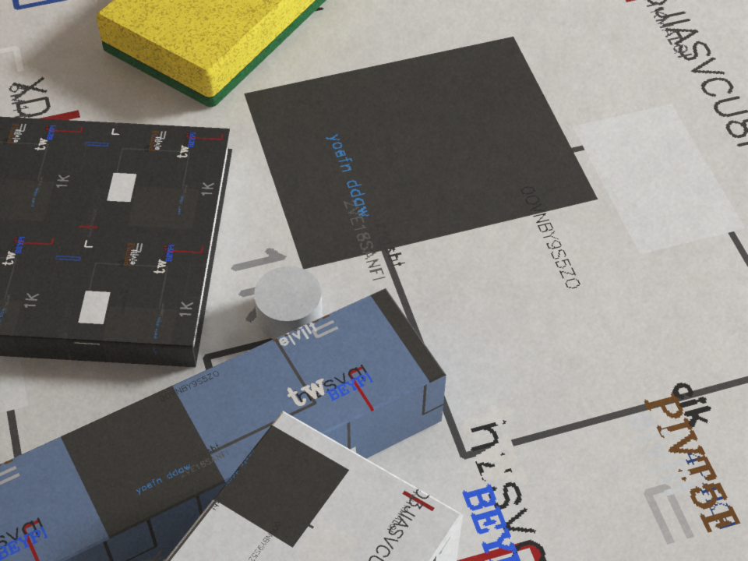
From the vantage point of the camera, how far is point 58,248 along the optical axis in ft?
1.852

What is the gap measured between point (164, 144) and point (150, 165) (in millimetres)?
14

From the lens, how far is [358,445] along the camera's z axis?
20.07 inches

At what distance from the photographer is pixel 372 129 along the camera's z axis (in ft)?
2.055

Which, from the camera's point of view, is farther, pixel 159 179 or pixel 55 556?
pixel 159 179

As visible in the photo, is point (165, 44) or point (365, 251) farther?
point (165, 44)

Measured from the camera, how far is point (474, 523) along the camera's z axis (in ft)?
1.663

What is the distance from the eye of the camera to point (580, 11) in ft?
2.215

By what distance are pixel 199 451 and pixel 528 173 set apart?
8.61 inches

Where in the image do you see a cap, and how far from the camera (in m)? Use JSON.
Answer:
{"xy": [287, 300], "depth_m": 0.548}

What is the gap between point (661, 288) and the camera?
573 millimetres

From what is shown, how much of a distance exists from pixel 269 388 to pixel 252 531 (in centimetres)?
8.5

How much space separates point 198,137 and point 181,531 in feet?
0.645

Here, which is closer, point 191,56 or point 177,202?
point 177,202

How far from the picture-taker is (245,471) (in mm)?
436

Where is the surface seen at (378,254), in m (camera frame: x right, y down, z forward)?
(0.002, -0.012, 0.583)

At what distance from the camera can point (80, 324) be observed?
542 mm

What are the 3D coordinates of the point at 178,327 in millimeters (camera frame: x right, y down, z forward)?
(-81, 19, 541)
